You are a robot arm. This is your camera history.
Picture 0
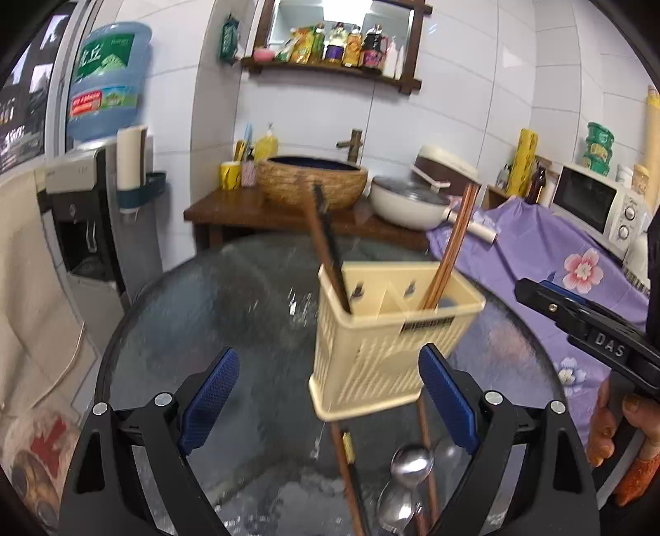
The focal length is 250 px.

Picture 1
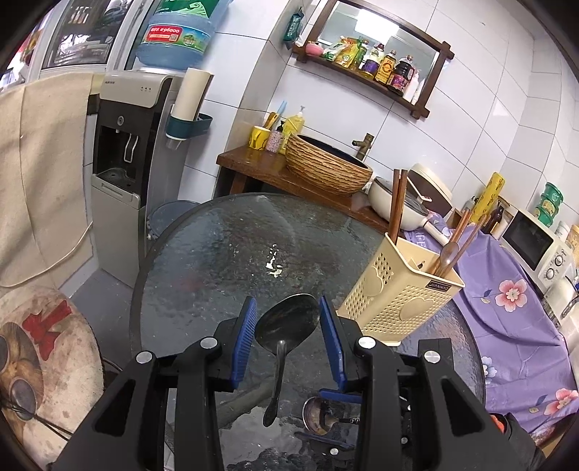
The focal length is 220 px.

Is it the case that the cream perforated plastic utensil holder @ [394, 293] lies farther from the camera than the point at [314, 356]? No
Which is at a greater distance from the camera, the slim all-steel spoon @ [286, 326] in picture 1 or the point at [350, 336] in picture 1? It's the slim all-steel spoon @ [286, 326] in picture 1.
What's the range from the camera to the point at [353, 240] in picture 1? The point at [353, 240] in picture 1 sits about 23 in away.
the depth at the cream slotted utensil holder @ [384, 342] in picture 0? I'd estimate 7 in.
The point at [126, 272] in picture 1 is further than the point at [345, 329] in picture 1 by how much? Around 29 in, I think.
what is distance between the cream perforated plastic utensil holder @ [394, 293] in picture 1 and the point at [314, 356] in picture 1 They're about 5 in apart.
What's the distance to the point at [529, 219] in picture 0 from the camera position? Depth: 31 in.
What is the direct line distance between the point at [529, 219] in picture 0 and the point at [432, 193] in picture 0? That's roughly 19 in.
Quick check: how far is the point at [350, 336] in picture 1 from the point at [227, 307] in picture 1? Roughly 9 in in a straight line.
